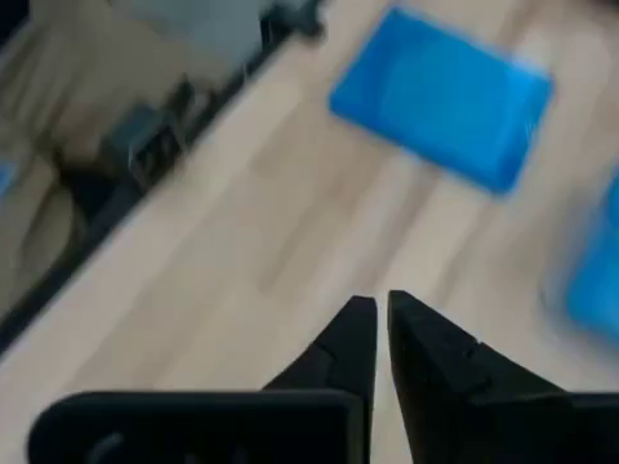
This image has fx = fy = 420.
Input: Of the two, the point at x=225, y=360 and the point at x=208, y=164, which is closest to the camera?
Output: The point at x=225, y=360 is in front.
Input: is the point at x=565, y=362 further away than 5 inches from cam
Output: yes
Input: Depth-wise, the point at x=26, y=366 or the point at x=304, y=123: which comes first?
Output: Closer: the point at x=26, y=366
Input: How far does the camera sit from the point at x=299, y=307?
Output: Around 11.8 inches.
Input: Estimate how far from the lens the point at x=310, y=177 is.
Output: About 13.4 inches from the camera.
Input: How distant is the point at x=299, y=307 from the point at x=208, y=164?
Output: Around 5.4 inches.
